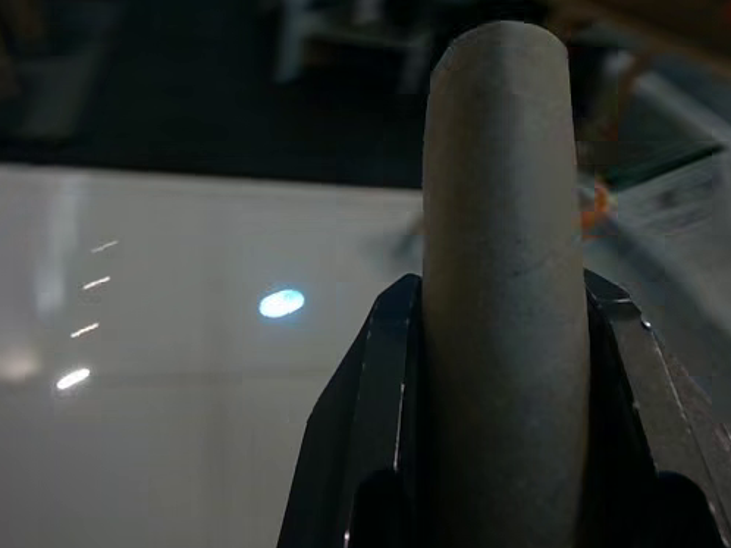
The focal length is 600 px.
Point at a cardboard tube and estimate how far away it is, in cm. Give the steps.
Position in the image: (504, 269)
Edge pixels: (423, 295), (583, 292)
Size in pixels = √((583 - 423)² + (295 - 292)²) = 160 px
Actual size ≈ 2.1 cm
Distance = focal length × actual size / size in pixels = 600 × 2.1 / 160 = 7.9 cm
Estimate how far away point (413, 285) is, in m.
0.09
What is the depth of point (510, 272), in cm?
7.5
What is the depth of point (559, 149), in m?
0.09
